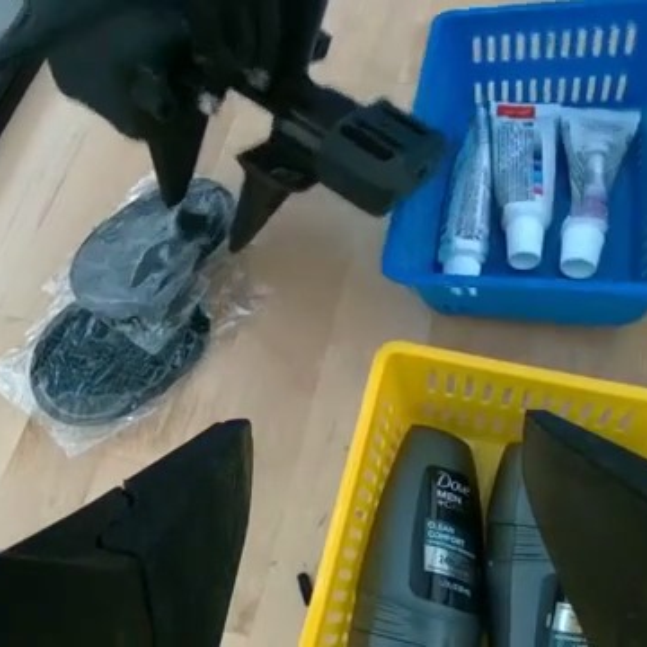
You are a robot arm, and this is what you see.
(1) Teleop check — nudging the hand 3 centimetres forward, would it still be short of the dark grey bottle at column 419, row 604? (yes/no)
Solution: Yes.
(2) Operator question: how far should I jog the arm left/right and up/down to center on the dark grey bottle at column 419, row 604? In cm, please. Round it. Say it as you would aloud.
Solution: Two centimetres right / nine centimetres down.
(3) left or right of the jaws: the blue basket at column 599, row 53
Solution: Right.
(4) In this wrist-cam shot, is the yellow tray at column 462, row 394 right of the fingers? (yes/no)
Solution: Yes.
